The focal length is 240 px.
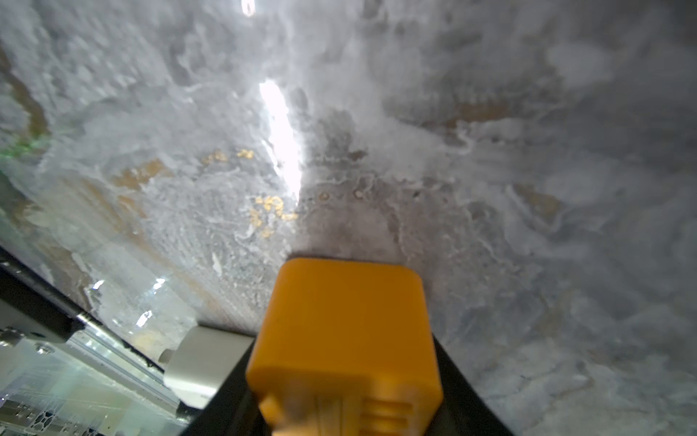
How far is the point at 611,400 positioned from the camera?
0.098 metres

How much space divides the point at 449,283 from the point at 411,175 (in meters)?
0.038

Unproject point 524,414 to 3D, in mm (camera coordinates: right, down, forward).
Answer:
(90, 97, 121)

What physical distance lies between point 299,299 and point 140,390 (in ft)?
1.019

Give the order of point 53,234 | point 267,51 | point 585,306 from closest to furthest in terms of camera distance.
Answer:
1. point 267,51
2. point 585,306
3. point 53,234

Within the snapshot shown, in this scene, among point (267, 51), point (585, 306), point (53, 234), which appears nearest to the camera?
point (267, 51)

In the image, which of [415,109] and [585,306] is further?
[585,306]

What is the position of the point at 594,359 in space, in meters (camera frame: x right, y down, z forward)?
(0.087, 0.050, 0.084)

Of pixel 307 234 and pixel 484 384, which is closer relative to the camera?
pixel 307 234

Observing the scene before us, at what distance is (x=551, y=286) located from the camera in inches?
2.69

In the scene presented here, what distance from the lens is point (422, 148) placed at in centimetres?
5.2

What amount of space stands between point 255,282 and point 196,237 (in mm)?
26

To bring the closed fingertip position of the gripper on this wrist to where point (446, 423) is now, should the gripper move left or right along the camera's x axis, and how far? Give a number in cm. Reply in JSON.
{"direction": "right", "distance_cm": 2.6}

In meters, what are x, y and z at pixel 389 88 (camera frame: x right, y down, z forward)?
(0.009, -0.021, 0.046)

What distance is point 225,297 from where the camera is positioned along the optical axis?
104 millimetres

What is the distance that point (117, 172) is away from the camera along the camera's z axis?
2.84 inches

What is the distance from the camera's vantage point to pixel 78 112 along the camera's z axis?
0.062 metres

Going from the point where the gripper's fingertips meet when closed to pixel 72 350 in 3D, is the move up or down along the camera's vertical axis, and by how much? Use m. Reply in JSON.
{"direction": "down", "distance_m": 0.060}

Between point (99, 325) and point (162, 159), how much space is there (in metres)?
0.163

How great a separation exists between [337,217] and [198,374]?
0.346 feet

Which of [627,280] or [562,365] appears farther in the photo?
[562,365]

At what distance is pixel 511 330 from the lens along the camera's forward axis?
83mm

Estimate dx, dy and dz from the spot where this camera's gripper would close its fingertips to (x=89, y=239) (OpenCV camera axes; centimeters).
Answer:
(-10.1, -3.8, 0.2)

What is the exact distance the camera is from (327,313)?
6.5cm

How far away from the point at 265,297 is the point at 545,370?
0.366 ft

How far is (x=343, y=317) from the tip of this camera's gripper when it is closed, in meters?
0.039

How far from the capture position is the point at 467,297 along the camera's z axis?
76mm
